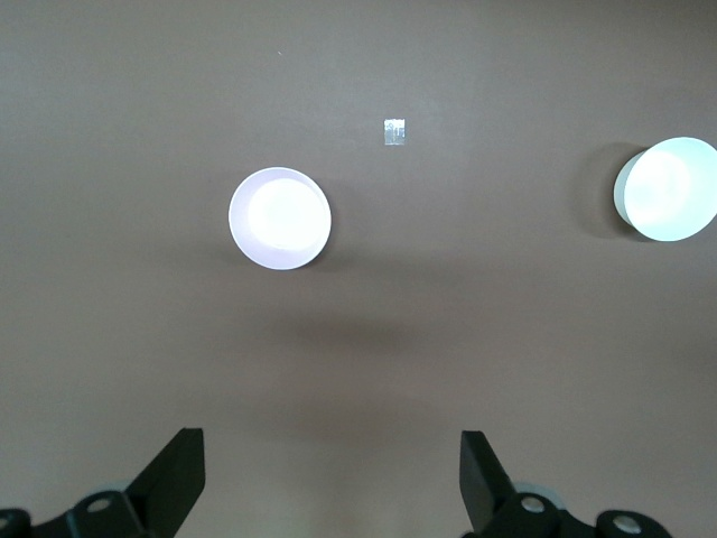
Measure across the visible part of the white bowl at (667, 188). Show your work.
Actual size ≈ 11.7 cm
Edges: (664, 140), (664, 241)
Size in pixels = 241 − 140 = 101 px
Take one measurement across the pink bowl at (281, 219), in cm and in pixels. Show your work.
Actual size ≈ 12.2 cm
Edges: (280, 167), (280, 269)
Size in pixels = 269 − 167 = 102 px
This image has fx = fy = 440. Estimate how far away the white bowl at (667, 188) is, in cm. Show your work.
Distance = focal length × actual size / size in pixels = 440 × 11.7 / 101 = 51.0 cm
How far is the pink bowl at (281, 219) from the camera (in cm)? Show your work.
Distance = focal length × actual size / size in pixels = 440 × 12.2 / 102 = 52.6 cm
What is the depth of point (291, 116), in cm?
52.5
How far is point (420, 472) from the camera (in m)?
0.632
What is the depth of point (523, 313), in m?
0.578
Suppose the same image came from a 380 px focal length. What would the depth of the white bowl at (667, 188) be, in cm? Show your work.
Distance = focal length × actual size / size in pixels = 380 × 11.7 / 101 = 44.0 cm
